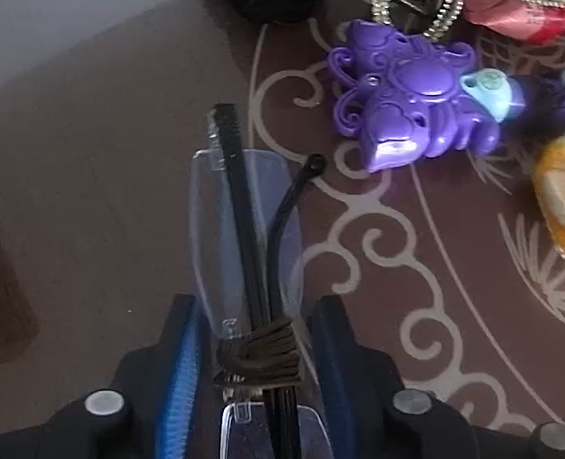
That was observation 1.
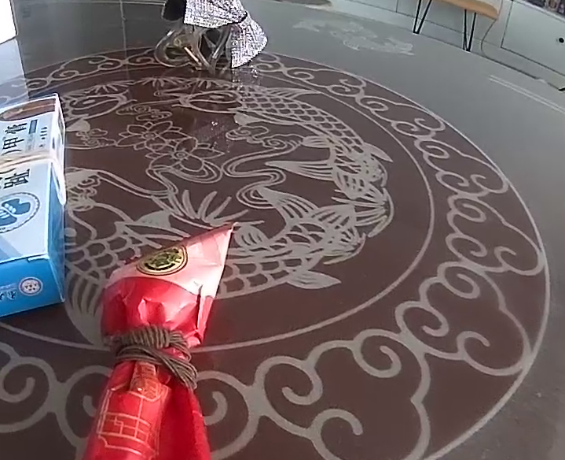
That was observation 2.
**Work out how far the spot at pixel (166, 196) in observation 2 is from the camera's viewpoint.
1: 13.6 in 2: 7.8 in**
2

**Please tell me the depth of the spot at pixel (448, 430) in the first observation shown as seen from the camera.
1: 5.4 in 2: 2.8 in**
2

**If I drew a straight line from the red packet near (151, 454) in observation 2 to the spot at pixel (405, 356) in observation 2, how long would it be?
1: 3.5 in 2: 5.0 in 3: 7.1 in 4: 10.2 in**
1

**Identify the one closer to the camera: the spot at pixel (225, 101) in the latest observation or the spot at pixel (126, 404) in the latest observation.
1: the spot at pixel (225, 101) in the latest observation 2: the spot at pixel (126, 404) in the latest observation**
2

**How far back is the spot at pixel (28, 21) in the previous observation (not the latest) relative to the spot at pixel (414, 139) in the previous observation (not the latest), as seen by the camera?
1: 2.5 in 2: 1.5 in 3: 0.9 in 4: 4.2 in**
2

